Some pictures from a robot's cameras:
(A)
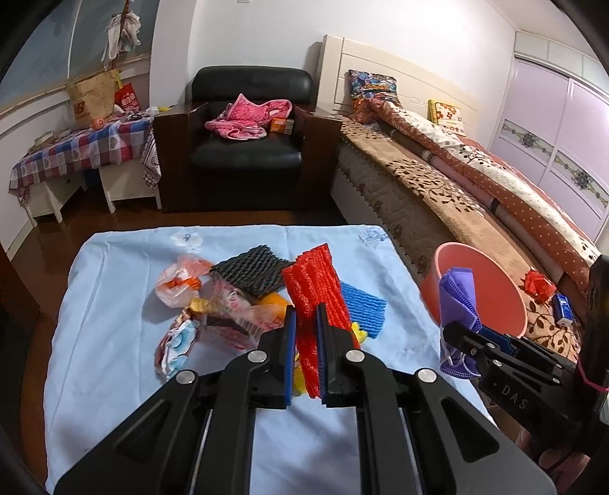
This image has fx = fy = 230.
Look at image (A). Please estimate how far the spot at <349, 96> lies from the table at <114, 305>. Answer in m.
1.759 meters
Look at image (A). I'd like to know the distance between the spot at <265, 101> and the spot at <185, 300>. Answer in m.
1.448 meters
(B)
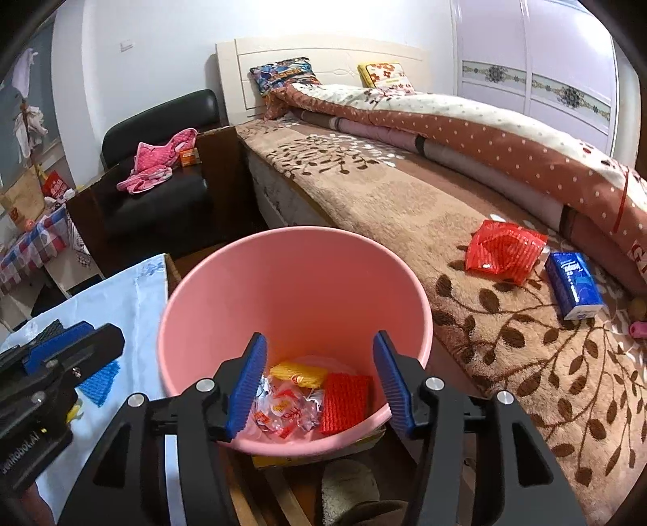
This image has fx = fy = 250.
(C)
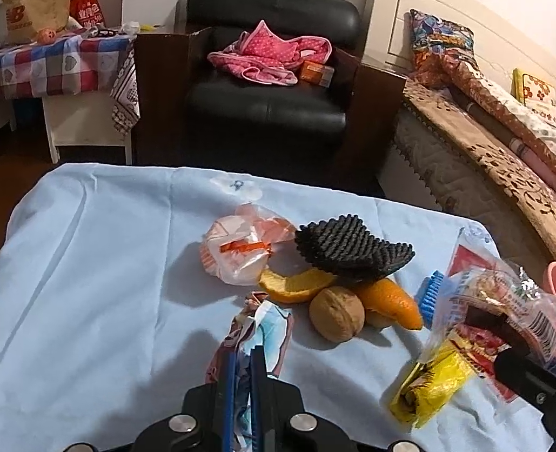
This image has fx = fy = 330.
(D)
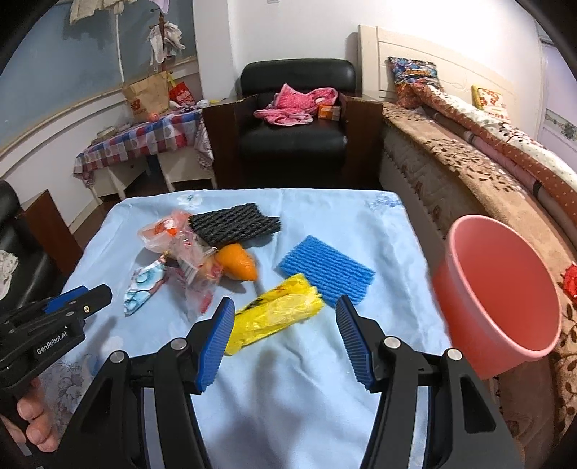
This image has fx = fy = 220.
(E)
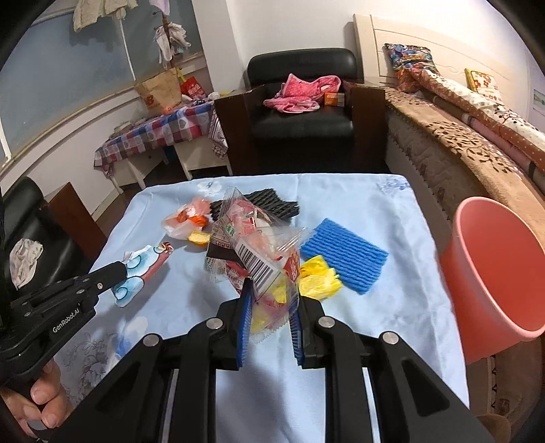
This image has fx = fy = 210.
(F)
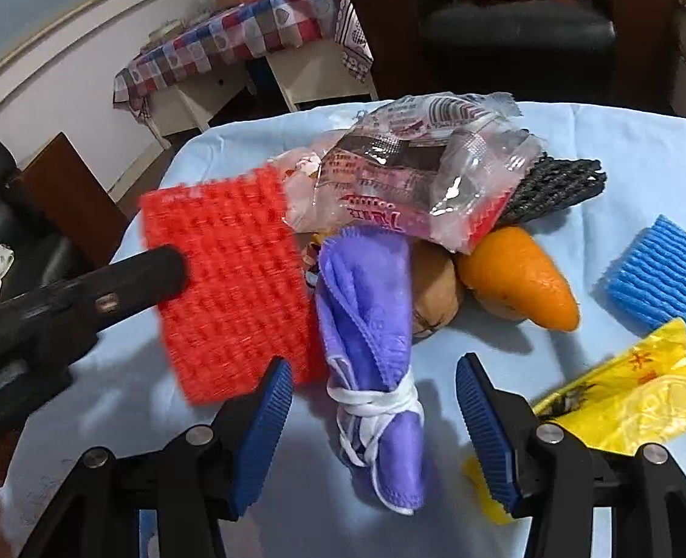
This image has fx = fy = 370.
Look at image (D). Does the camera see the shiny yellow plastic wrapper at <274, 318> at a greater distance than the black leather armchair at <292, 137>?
no
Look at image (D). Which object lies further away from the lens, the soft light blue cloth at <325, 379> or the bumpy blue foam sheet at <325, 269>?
the bumpy blue foam sheet
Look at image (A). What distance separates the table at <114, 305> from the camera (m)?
0.218 meters
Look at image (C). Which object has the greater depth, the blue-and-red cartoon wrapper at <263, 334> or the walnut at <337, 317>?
the walnut
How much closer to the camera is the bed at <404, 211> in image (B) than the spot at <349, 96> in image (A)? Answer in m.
1.082 meters
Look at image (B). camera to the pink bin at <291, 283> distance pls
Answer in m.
0.290 meters
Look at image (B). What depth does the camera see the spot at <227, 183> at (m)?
1.004 meters
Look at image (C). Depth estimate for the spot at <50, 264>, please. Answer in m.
0.215 meters
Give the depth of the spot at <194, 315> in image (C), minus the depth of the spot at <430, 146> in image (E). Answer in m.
-0.308 meters
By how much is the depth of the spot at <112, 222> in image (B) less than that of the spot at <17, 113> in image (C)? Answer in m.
0.531 meters
